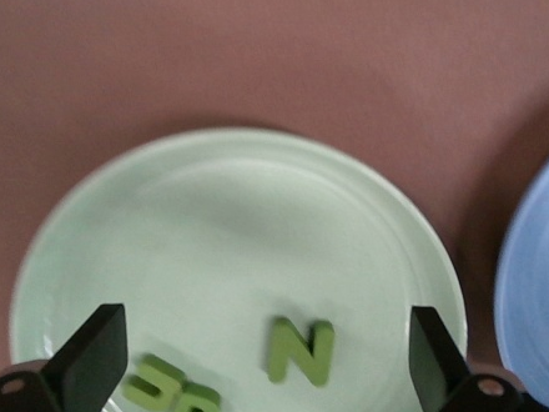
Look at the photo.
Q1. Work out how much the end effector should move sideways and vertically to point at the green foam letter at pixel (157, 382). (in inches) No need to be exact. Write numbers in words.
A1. Left two inches and down two inches.

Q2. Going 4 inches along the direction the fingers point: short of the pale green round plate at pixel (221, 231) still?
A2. No.

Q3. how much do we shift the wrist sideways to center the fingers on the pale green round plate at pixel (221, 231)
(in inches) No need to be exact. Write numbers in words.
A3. Left one inch.

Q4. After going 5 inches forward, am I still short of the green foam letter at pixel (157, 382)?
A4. No.

